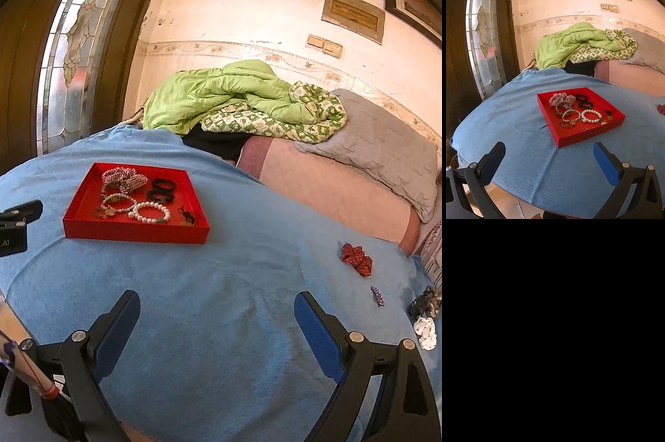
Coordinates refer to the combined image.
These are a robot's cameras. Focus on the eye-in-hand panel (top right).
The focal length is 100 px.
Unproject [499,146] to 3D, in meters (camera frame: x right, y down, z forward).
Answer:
(-0.055, 0.037, 0.088)

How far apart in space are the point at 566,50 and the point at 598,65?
256mm

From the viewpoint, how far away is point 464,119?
0.341 metres

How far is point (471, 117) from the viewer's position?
1.111 ft

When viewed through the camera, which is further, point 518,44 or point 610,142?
point 518,44

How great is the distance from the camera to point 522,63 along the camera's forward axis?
3.766 ft

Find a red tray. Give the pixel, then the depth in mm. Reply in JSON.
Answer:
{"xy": [567, 137], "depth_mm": 221}

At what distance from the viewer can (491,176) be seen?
62 millimetres

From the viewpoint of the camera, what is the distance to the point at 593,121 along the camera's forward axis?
0.990ft

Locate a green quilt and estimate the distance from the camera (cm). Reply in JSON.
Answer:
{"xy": [575, 42], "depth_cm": 65.9}

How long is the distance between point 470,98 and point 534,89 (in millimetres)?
605

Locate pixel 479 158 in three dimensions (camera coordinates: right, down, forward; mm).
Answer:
(-199, 129, 198)

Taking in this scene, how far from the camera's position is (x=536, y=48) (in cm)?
102.6

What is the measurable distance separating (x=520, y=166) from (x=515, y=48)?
1.216m

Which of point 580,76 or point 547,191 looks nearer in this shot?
point 547,191

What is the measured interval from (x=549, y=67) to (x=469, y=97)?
0.697m

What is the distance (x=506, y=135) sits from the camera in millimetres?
265

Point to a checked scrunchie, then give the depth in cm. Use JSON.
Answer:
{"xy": [561, 99], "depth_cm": 37.2}

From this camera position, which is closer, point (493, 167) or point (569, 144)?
point (493, 167)

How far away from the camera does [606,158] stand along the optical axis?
7.7 cm
